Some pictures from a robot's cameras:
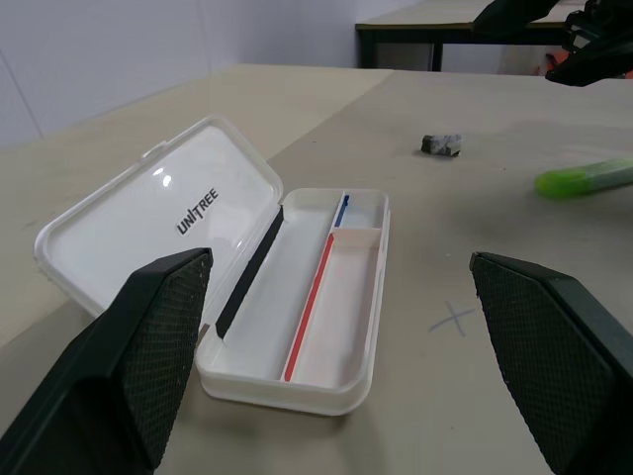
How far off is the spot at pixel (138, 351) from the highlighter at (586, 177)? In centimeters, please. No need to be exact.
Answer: Approx. 36 cm
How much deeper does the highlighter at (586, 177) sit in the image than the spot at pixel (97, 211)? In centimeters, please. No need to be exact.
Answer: Approx. 13 cm
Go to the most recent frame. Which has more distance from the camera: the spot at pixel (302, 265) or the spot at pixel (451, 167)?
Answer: The spot at pixel (451, 167)
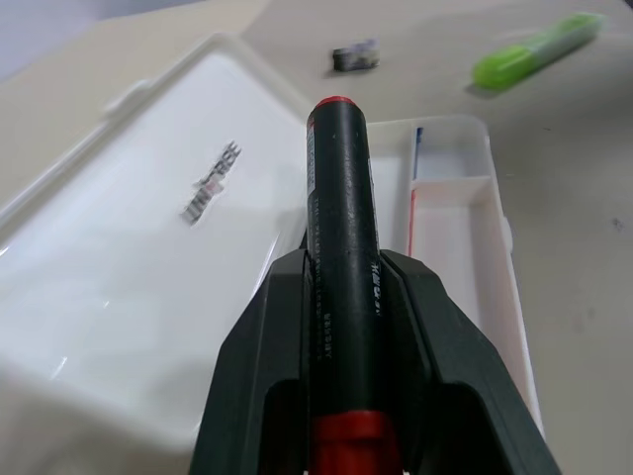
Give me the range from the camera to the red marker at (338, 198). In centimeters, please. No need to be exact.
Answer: Approx. 10 cm
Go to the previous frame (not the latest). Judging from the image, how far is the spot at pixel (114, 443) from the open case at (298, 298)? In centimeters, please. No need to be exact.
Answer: Approx. 18 cm
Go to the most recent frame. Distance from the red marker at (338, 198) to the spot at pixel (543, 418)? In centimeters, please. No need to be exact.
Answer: Approx. 9 cm
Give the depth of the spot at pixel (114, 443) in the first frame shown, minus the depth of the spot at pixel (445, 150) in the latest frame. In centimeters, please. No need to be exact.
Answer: -15 cm
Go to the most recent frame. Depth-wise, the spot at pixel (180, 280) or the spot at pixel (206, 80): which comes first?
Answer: The spot at pixel (180, 280)
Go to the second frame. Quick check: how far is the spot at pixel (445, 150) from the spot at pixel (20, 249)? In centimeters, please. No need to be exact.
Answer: Approx. 19 cm
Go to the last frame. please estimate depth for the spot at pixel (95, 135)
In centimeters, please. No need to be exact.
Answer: Approx. 13 cm
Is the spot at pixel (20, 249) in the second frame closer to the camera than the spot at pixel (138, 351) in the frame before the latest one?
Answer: No
